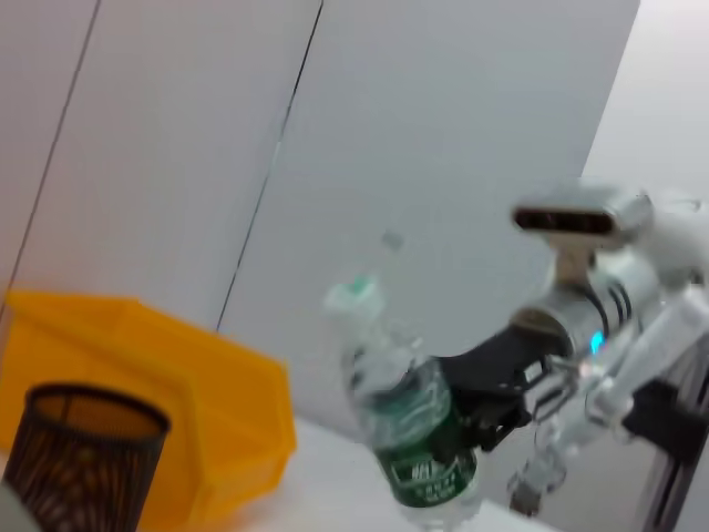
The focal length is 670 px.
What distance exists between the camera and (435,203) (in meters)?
0.888

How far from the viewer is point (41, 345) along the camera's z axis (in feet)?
1.635

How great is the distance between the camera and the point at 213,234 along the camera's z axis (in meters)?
0.845

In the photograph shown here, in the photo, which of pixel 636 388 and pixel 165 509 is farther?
pixel 636 388

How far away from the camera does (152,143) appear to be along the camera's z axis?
0.665 metres

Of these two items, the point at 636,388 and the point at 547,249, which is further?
the point at 636,388

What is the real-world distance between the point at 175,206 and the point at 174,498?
0.369 m

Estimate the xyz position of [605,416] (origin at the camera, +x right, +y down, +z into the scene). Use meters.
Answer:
(0.700, 0.399, 1.844)

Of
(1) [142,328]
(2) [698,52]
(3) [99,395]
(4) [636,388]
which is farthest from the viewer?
(2) [698,52]

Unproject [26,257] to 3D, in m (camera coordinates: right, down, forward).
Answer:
(-0.260, -0.009, 0.553)

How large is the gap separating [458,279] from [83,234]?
1.535ft

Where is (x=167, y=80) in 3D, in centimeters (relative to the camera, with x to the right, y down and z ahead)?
(-17.3, -18.2, 65.5)

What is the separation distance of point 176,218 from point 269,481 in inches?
13.19

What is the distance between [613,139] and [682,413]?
930 millimetres

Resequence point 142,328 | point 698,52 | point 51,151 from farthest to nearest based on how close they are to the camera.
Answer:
point 698,52 → point 142,328 → point 51,151

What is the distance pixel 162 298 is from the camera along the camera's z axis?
77.7 centimetres

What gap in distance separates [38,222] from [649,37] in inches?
88.69

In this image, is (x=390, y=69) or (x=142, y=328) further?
(x=390, y=69)

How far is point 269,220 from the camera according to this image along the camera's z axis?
933 mm

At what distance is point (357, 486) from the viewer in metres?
0.711

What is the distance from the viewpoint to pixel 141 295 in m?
0.733

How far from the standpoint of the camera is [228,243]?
2.937 ft

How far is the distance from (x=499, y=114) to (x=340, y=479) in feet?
1.620
